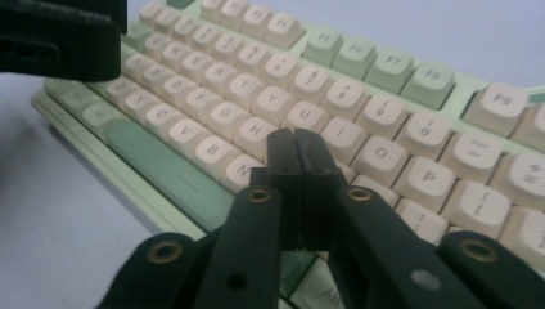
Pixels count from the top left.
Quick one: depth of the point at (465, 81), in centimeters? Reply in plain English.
It's about 13.0 cm away.
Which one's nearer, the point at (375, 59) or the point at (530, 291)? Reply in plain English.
The point at (530, 291), by the look of it.
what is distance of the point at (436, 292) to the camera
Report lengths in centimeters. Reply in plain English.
Roughly 4.4 cm.
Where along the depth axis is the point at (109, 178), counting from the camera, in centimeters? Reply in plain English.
About 13.4 cm.
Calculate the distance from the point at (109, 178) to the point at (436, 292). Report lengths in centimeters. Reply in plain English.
Roughly 13.8 cm in a straight line.
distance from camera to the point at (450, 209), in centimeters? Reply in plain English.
Close to 9.9 cm.
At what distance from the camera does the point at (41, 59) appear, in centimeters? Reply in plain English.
Looks like 9.8 cm.
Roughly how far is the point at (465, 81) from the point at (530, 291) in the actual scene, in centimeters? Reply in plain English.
~11.2 cm
